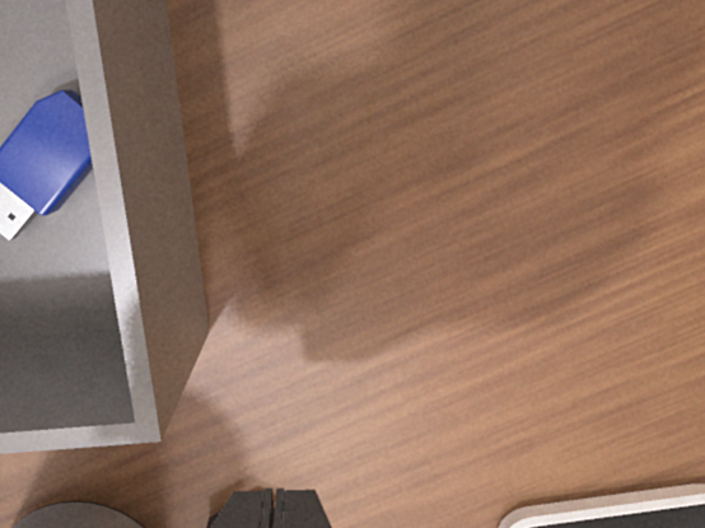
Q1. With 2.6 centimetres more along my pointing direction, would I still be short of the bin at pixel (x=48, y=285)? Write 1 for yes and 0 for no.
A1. 1

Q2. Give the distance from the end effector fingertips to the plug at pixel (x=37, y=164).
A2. 102 millimetres.

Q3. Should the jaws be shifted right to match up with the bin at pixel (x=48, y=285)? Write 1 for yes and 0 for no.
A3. 0

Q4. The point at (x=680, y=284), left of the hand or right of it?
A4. Right.

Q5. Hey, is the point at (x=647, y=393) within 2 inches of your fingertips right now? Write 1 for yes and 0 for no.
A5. 0

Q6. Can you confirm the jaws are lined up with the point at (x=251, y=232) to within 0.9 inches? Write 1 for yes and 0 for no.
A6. 0

